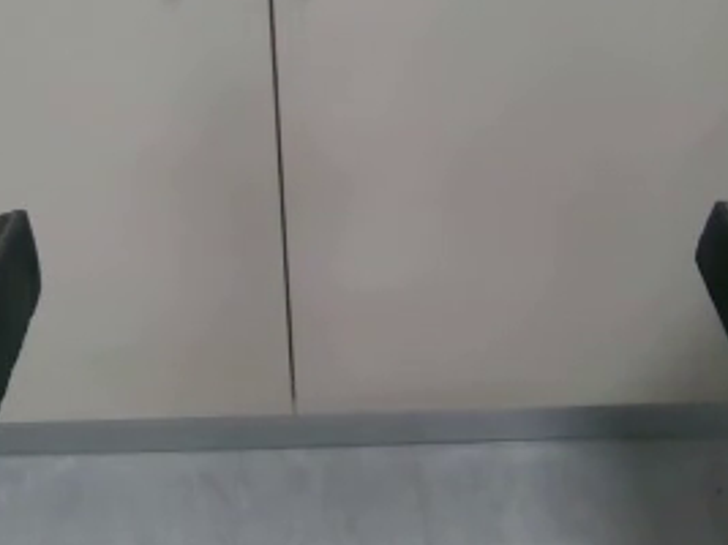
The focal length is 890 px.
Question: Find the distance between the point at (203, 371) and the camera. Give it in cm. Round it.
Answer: 82 cm

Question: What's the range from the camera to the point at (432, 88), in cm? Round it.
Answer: 64 cm

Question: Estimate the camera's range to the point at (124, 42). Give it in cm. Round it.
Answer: 59 cm

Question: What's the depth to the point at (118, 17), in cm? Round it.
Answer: 58 cm

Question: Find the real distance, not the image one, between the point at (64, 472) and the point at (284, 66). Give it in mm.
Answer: 575 mm

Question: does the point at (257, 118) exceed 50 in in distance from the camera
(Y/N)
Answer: N

